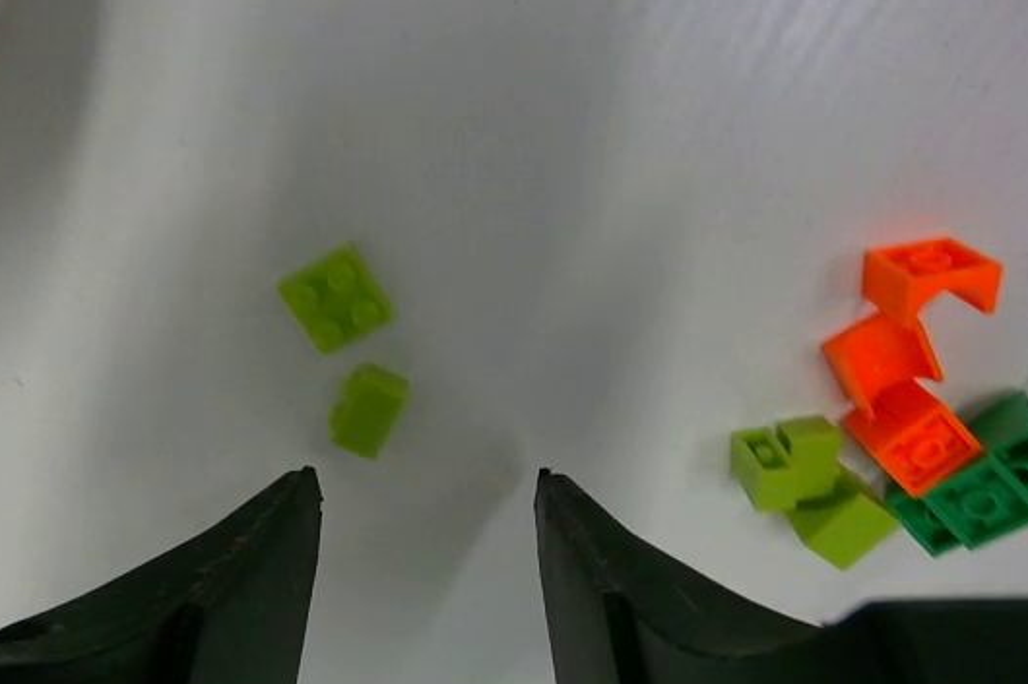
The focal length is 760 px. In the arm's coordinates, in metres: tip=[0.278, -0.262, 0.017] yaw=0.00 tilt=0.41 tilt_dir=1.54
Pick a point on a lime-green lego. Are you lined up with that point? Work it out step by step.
Lime-green lego: at (332, 297)
Going straight down, the gripper lands at: (425, 461)
Offset right in the image ≈ -0.015 m
Offset up in the image ≈ 0.037 m
Image right, in the arm's axes = (cos(yaw), sin(yaw)) = (cos(0.00), sin(0.00)) = (1.000, 0.000)
Image up, in the arm's axes = (-sin(yaw), cos(yaw)) = (0.000, 1.000)
Move = offset right × image right + offset up × image up = -0.015 × (1.000, 0.000) + 0.037 × (0.000, 1.000) = (-0.015, 0.037) m
Goal = tip + move = (0.278, -0.262) + (-0.015, 0.037) = (0.263, -0.225) m
Distance to move = √((-0.015)² + 0.037²) = 0.040 m
Lined up (within 0.02 m)? 0.040 ≥ 0.02, so no
